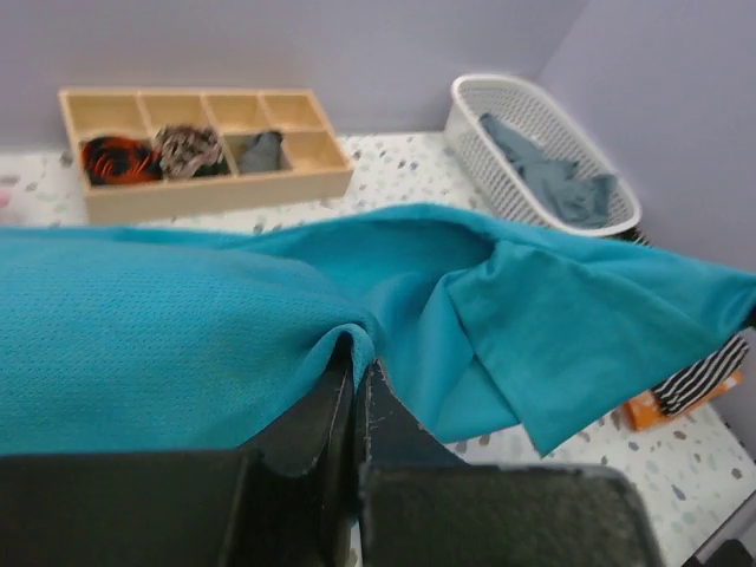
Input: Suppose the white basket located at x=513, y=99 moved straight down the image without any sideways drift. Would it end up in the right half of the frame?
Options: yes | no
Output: yes
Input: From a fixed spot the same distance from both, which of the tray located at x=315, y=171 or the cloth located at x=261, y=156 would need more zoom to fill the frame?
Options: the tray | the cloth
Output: the cloth
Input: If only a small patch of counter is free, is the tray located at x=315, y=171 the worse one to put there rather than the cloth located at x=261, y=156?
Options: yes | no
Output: yes
